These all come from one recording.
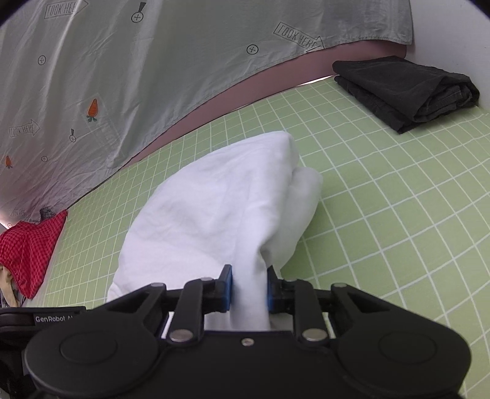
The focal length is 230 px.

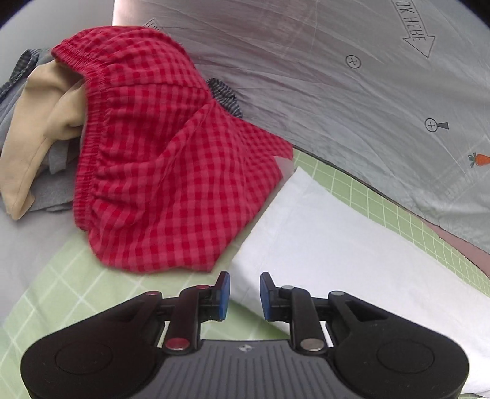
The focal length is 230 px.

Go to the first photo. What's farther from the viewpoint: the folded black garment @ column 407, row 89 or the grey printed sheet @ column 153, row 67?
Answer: the grey printed sheet
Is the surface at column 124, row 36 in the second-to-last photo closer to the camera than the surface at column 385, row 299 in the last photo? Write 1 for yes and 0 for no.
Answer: 0
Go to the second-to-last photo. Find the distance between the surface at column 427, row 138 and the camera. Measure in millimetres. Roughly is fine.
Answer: 265 mm
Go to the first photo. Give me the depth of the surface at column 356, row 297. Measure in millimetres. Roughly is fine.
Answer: 78 mm
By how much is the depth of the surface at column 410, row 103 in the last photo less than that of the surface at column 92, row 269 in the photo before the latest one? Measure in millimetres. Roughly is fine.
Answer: 94 mm
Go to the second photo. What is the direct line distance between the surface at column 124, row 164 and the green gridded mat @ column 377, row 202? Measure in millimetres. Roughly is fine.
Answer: 416 mm
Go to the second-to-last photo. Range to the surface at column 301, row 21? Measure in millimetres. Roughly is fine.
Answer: 399 mm
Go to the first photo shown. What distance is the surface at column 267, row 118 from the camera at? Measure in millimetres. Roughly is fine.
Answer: 453 mm
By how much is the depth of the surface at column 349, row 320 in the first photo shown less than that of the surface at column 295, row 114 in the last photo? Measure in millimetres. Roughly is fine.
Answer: 350 mm
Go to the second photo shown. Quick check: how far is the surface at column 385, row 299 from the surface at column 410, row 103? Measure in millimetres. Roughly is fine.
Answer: 342 mm
